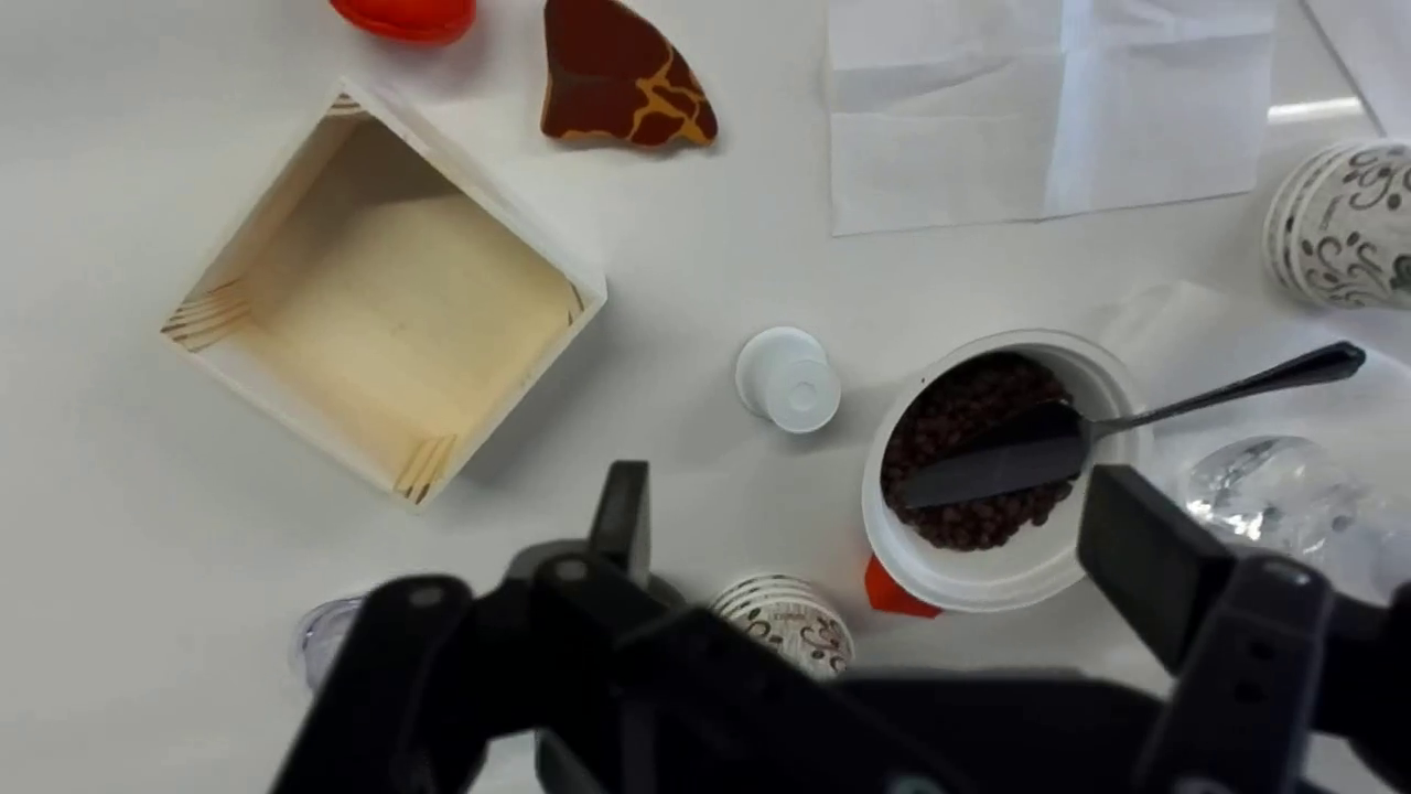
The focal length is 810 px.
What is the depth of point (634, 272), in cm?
40.8
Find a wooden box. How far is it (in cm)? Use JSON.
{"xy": [385, 298], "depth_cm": 39.3}
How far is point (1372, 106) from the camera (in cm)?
42.9
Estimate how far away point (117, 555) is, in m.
0.420
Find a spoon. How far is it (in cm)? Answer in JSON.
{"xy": [1003, 473], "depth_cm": 44.5}
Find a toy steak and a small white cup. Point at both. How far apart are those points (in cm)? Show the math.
Toy steak: at (628, 76), depth ≈ 36.8 cm
Small white cup: at (787, 382), depth ≈ 38.8 cm
Gap across the image ≈ 15.7 cm
Depth gap = 38.8 - 36.8 = 2.0 cm
Straight-line distance = √(gap across the image² + depth gap²) = √(15.7² + 2.0²) = 15.8 cm
